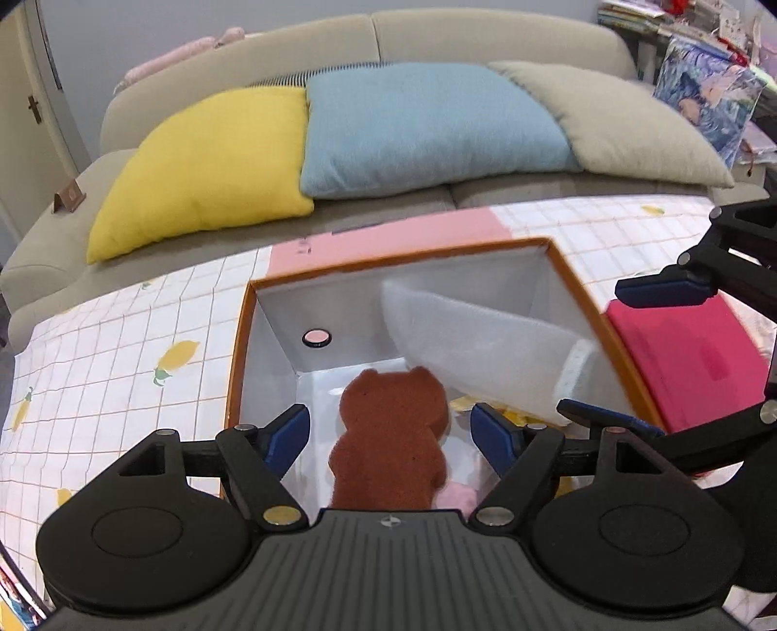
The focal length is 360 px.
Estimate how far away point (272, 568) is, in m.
0.046
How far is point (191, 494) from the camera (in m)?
0.061
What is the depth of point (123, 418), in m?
0.298
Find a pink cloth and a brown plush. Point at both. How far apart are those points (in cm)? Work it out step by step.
Pink cloth: at (454, 496), depth ≈ 22.3 cm
Brown plush: at (387, 463), depth ≈ 20.9 cm
Difference across the image ≈ 5.5 cm
Depth difference = 22.3 - 20.9 = 1.4 cm
Straight-line distance = √(difference across the image² + depth difference²) = √(5.5² + 1.4²) = 5.7 cm
